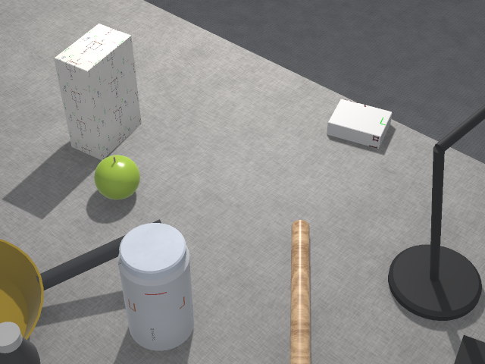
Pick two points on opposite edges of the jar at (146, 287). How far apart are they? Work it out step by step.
True span ≈ 7.9 cm
Edge pixels: (123, 289), (191, 284)
Apparent span = sqrt((191 - 123)^2 + (289 - 284)^2) = 68 px
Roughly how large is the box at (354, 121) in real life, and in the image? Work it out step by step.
True span ≈ 8.9 cm
Edge pixels: (332, 115), (387, 130)
Apparent span = sqrt((387 - 332)^2 + (130 - 115)^2) = 57 px
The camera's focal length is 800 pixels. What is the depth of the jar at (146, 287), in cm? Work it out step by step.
Distance from the camera = focal length * true span / apparent span = 800 * 7.9 / 68 = 92.9 cm
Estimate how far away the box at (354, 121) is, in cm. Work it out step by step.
Distance from the camera = focal length * true span / apparent span = 800 * 8.9 / 57 = 124.9 cm
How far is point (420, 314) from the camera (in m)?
1.02
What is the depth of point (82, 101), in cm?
116.8
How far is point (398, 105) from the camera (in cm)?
281.7
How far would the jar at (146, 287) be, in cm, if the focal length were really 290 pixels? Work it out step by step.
Distance from the camera = focal length * true span / apparent span = 290 * 7.9 / 68 = 33.7 cm
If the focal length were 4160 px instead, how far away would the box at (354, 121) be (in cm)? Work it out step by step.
Distance from the camera = focal length * true span / apparent span = 4160 * 8.9 / 57 = 649.5 cm
